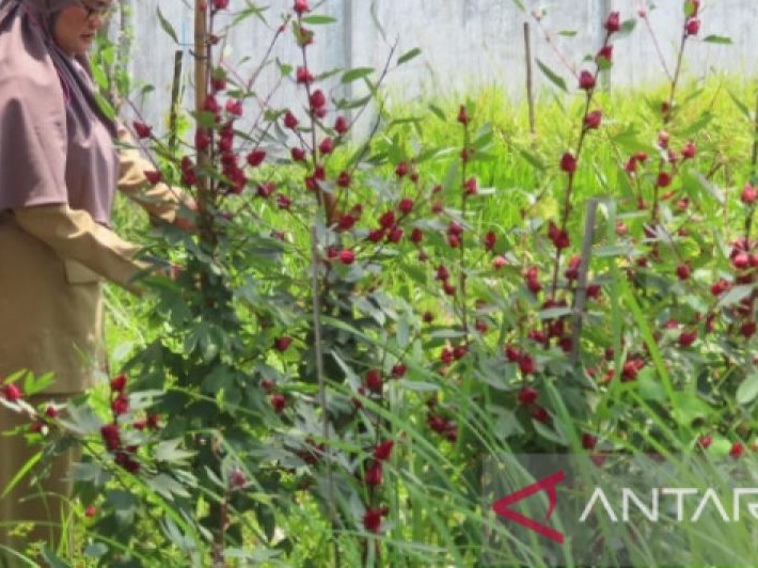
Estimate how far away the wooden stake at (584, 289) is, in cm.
649.6
